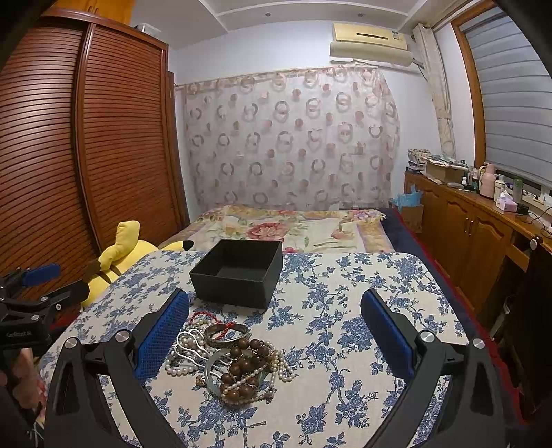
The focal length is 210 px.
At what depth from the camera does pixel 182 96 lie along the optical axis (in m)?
1.923

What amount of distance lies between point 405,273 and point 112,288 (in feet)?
2.056

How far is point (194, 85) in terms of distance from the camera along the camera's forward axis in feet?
6.101

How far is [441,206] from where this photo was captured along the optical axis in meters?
1.292

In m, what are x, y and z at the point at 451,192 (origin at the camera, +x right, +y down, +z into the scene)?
(1.302, -0.296, 1.142)

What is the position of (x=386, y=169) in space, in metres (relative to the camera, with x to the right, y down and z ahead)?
(1.158, -0.655, 1.931)

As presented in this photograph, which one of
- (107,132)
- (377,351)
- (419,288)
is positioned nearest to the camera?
(377,351)

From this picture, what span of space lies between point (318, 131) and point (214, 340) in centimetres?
212.2

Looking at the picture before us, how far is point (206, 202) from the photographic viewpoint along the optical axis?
240.4cm

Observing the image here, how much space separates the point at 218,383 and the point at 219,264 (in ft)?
0.830

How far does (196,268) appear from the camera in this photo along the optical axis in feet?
1.123

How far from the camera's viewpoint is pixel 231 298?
320 mm

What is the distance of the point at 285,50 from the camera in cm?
162.3

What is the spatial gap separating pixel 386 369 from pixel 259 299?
0.675ft

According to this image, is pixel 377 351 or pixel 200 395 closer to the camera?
pixel 200 395

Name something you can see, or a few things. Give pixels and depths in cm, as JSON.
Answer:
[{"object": "black box", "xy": [238, 272], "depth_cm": 41.2}]

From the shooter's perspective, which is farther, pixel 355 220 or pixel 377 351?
pixel 355 220

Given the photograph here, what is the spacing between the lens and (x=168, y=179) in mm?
1305
